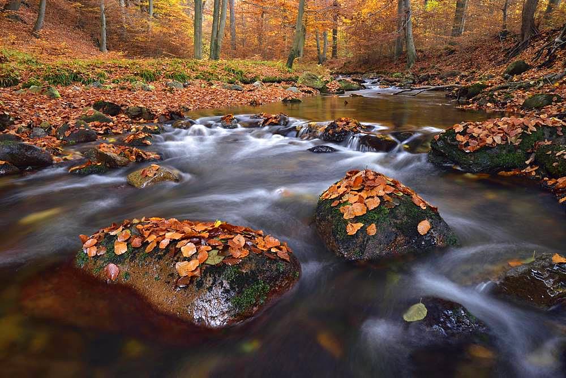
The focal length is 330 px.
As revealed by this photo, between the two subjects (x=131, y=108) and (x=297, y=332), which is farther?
(x=131, y=108)

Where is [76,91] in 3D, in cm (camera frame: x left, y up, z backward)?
(751, 356, -1201)

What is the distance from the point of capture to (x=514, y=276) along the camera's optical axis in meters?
2.90

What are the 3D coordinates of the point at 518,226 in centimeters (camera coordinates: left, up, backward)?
(-298, -48, -418)

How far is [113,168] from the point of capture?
21.4ft

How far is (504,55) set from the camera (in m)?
17.3

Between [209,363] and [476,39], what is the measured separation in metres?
26.1

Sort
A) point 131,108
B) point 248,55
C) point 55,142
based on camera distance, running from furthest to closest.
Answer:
1. point 248,55
2. point 131,108
3. point 55,142

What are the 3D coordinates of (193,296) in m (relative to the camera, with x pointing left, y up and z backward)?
(0.70, -0.84, -2.59)

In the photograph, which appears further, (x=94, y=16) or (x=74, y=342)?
(x=94, y=16)

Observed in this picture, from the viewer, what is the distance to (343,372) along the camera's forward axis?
230 centimetres

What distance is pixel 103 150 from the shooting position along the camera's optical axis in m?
6.46

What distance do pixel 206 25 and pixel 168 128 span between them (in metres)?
45.8

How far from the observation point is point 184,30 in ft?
100

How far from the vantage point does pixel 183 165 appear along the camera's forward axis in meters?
7.32

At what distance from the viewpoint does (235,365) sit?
235cm

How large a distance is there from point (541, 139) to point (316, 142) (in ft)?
15.2

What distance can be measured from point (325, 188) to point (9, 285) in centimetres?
426

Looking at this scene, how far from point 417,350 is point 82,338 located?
2468 millimetres

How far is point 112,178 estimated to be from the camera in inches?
240

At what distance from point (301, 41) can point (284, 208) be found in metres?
21.3

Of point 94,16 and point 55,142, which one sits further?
point 94,16

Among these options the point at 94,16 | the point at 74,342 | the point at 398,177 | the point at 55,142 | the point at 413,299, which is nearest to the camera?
the point at 74,342
